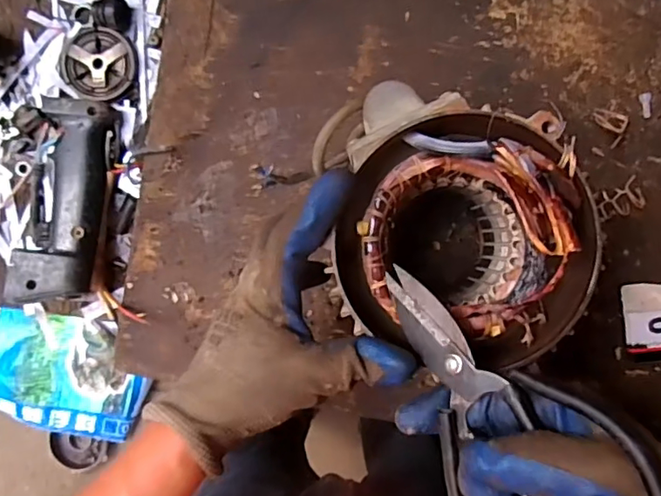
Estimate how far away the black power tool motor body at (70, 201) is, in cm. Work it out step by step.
Edges: (82, 99), (43, 300)
Physical span ≈ 17.8 cm
Span in pixels = √((82 − 43)² + (300 − 99)²) = 205 px
Focal length ≈ 550 px
Distance = focal length × physical span / span in pixels = 550 × 17.8 / 205 = 47.8 cm
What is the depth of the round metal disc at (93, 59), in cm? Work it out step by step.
Edges: (58, 63), (137, 63)
Physical span ≈ 7.1 cm
Span in pixels = 137 − 58 = 79 px
Distance = focal length × physical span / span in pixels = 550 × 7.1 / 79 = 49.4 cm
